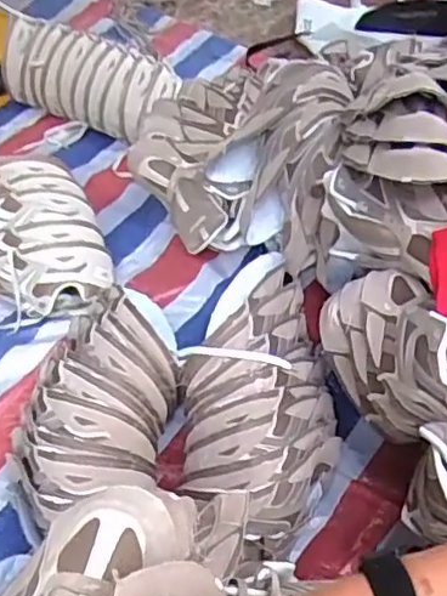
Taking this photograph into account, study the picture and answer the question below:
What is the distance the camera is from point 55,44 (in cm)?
124.0

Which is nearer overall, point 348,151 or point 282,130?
point 348,151

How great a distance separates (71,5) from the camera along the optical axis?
4.897 ft

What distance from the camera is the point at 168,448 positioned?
36.42 inches

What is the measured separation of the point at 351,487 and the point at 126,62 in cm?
80.0

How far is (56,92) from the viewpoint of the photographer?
127.3 cm

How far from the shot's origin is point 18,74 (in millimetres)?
1290

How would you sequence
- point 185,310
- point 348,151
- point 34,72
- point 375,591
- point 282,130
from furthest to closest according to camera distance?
1. point 34,72
2. point 185,310
3. point 282,130
4. point 348,151
5. point 375,591

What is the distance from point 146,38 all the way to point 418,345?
3.462 feet

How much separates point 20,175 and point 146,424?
0.447 m

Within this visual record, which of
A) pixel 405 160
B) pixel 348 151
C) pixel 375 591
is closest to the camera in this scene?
pixel 375 591

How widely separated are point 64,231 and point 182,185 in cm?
18.5

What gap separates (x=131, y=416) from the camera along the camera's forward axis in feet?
2.631

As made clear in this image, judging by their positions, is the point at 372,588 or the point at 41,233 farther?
the point at 41,233

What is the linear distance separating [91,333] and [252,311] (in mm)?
199

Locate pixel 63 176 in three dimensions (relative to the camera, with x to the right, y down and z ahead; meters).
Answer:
(-0.239, -0.181, 1.078)

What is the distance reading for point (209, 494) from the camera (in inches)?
28.89

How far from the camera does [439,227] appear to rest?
75.6cm

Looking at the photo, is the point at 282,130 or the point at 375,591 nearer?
the point at 375,591

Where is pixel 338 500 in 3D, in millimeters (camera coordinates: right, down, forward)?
(147, 260, 866)

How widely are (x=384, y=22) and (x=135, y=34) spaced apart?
1.668 feet

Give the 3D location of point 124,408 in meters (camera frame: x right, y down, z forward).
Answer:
(-0.114, 0.128, 0.801)

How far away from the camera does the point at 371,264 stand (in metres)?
0.852
